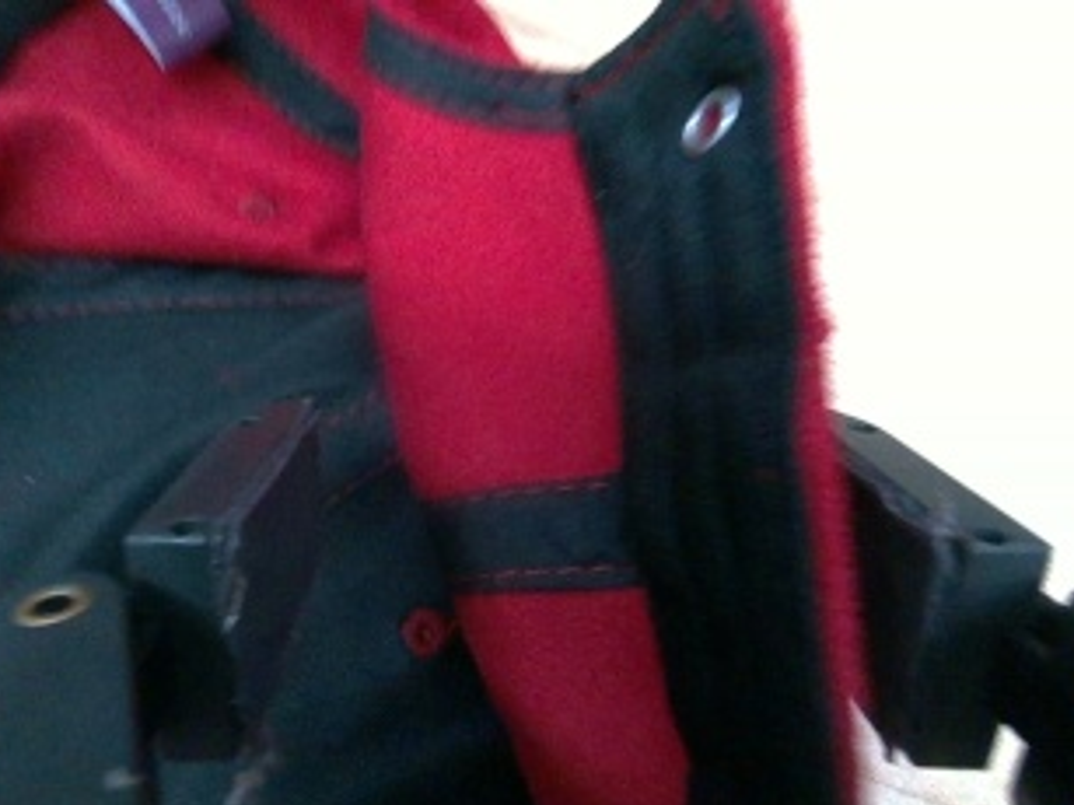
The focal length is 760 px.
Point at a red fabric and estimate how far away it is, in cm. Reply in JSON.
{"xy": [564, 642], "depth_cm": 7.8}
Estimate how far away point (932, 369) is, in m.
0.161
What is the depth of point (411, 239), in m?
0.095
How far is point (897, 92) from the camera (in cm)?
19.9
